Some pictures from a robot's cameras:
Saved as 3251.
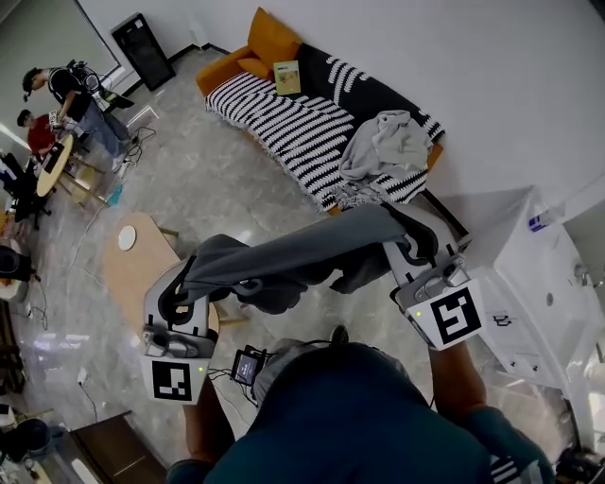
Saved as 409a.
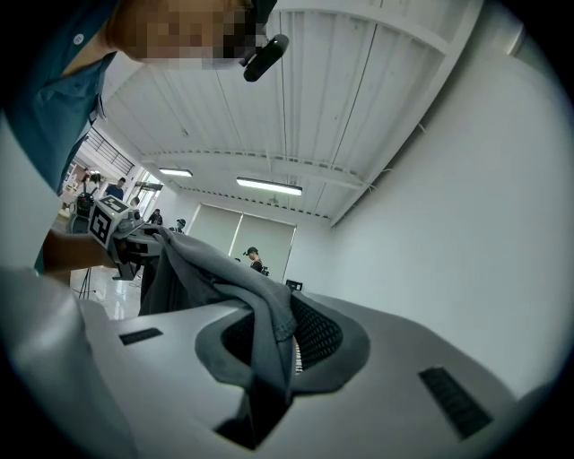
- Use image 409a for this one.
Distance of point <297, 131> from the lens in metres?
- 1.48 metres
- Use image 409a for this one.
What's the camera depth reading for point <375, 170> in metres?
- 1.49 metres
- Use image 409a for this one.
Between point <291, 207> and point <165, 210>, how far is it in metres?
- 4.74 metres
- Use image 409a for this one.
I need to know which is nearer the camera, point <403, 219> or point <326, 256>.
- point <403, 219>
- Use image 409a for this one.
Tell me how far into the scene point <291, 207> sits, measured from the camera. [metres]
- 3.68 metres
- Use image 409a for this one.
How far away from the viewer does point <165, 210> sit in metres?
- 4.03 metres
